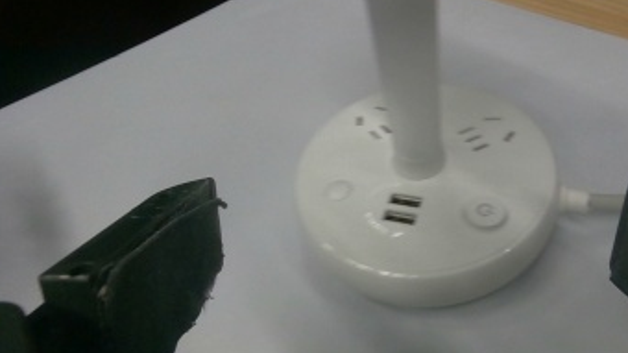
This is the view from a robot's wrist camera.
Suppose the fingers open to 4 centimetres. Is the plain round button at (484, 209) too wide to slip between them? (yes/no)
no
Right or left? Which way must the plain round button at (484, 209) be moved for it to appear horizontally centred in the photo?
left
